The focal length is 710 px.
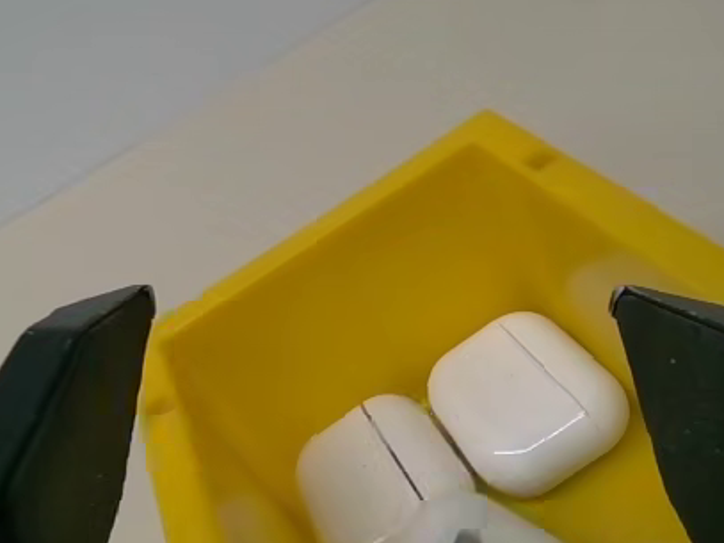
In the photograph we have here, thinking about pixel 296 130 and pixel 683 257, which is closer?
pixel 683 257

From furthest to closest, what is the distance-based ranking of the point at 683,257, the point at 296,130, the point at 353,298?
the point at 296,130 → the point at 353,298 → the point at 683,257

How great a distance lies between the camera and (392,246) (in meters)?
0.19

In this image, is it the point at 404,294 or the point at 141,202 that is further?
the point at 141,202

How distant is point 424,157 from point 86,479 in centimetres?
13.9

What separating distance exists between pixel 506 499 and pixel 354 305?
0.07 metres

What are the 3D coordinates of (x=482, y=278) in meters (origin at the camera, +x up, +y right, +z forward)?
(-0.002, 0.035, 0.209)

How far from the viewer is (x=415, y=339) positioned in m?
0.21

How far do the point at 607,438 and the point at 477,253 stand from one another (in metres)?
0.06

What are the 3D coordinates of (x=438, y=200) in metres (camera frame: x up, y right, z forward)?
(0.019, 0.021, 0.192)

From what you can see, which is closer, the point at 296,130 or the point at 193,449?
the point at 193,449

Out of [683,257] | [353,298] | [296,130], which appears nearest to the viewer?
[683,257]

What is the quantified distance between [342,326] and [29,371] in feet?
0.44

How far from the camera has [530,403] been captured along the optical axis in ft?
0.63

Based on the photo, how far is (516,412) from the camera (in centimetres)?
19.3

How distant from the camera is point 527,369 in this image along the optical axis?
0.657ft

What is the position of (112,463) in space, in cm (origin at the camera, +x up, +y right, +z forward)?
(-2.3, -2.9, 8.0)

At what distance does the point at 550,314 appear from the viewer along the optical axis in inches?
8.31

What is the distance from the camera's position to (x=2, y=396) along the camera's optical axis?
0.211 feet

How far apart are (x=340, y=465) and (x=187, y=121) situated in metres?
0.34

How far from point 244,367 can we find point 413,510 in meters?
0.06

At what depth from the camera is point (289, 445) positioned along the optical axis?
0.682 ft

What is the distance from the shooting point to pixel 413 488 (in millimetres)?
193
